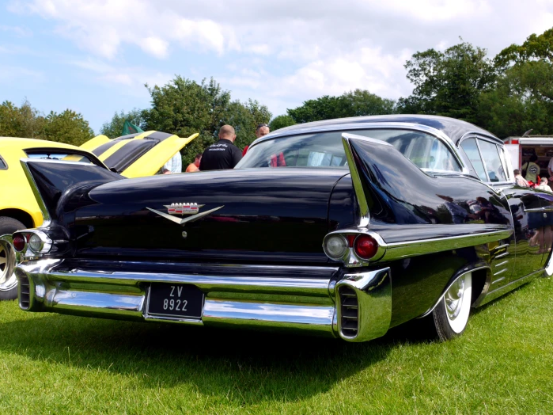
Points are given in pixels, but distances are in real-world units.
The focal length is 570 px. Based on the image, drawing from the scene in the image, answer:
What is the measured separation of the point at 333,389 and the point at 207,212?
1049mm

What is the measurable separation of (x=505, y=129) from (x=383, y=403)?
50.2 meters

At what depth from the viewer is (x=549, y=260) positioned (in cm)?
595

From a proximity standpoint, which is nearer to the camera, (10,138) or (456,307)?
(456,307)

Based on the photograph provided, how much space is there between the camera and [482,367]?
2964mm

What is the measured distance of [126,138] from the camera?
25.1ft

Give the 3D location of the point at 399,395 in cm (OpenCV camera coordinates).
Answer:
(56, 85, 258)

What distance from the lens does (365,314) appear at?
7.94ft

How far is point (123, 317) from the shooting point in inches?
116

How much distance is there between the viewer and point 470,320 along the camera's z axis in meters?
4.06

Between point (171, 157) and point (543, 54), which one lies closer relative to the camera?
point (171, 157)

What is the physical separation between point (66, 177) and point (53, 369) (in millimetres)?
1160

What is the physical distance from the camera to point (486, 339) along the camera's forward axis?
3518 mm

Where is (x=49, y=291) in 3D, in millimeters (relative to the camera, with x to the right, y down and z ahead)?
(-1260, 463, 3205)

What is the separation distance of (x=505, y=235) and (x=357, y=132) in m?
1.20

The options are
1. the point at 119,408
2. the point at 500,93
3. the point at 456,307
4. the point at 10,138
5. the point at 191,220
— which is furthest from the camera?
the point at 500,93

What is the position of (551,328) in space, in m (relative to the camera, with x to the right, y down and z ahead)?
(1.83, 0.80, 3.80)

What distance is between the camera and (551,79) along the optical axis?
46.5 meters

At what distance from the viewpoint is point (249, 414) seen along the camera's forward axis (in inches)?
94.0

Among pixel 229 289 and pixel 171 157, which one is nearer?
pixel 229 289

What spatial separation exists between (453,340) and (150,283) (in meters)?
1.84

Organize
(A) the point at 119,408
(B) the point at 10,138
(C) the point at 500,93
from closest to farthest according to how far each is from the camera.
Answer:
(A) the point at 119,408 < (B) the point at 10,138 < (C) the point at 500,93

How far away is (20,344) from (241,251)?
1.71 metres
